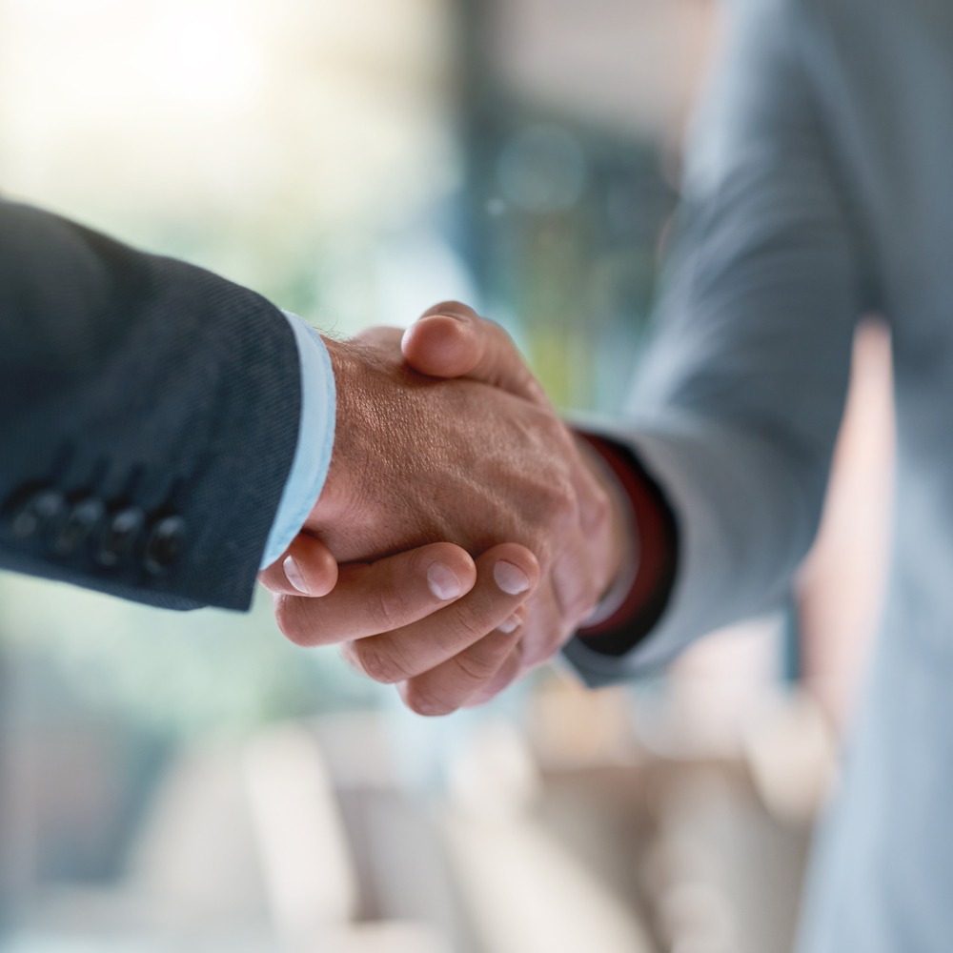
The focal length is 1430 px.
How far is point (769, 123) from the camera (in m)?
0.710
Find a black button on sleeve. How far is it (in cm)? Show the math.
Position in the image: (78, 526)
Edge pixels: (55, 554), (100, 499)
Size in pixels = √((100 − 55)² + (554 − 499)²) = 71 px
Physical size ≈ 1.8 cm
Depth = focal length × physical size ÷ size in pixels = 1430 × 1.8 ÷ 71 = 36.3 cm
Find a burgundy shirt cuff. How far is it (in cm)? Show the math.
Position in the image: (649, 556)
Edge pixels: (634, 455), (634, 647)
Size in pixels = 647 − 455 = 192 px
Physical size ≈ 7.6 cm
Depth = focal length × physical size ÷ size in pixels = 1430 × 7.6 ÷ 192 = 56.6 cm
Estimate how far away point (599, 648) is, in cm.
57.3
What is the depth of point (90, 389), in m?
0.360
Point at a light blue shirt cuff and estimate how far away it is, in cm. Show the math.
Position in the image: (308, 439)
Edge pixels: (273, 561), (319, 334)
Size in pixels = √((319 − 273)² + (561 − 334)²) = 232 px
Physical size ≈ 6.6 cm
Depth = focal length × physical size ÷ size in pixels = 1430 × 6.6 ÷ 232 = 40.7 cm
